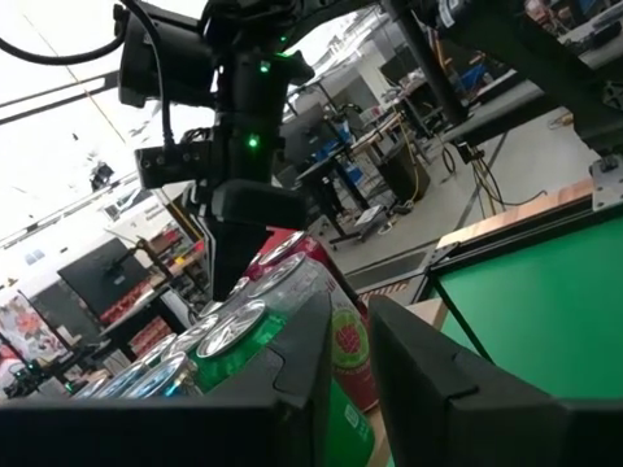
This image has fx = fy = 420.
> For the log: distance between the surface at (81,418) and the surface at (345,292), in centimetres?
Best guess: 30.8 cm.
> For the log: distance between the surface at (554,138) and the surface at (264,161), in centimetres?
Best guess: 380.2 cm.
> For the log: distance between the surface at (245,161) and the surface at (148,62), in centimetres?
Best guess: 9.9 cm.
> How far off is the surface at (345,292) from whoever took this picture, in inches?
It's roughly 13.3 in from the lens.
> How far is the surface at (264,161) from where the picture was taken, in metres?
I'd estimate 0.337 m.
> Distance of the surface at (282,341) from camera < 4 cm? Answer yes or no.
No.
